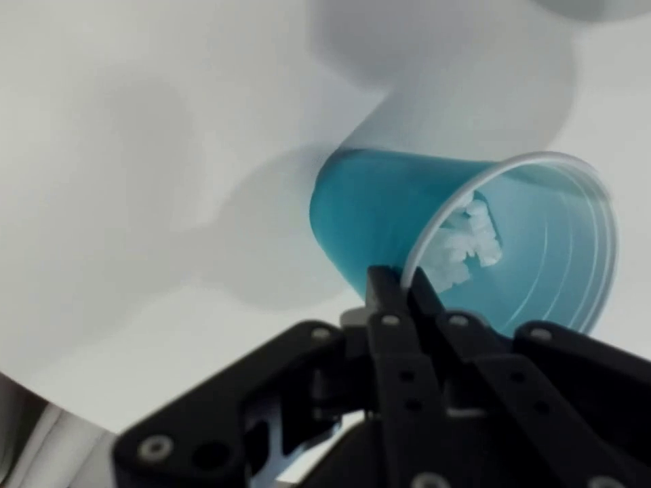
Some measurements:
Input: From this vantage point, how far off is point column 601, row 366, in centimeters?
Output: Around 11.0 cm.
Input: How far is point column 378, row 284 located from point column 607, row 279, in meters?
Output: The distance is about 0.101 m.
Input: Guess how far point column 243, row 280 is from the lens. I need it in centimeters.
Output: Approximately 29.7 cm.
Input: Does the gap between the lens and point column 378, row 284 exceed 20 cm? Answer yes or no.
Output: No.
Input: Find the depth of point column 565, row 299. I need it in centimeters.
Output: The depth is 20.7 cm.
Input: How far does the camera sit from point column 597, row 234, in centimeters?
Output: It's roughly 19.4 cm from the lens.
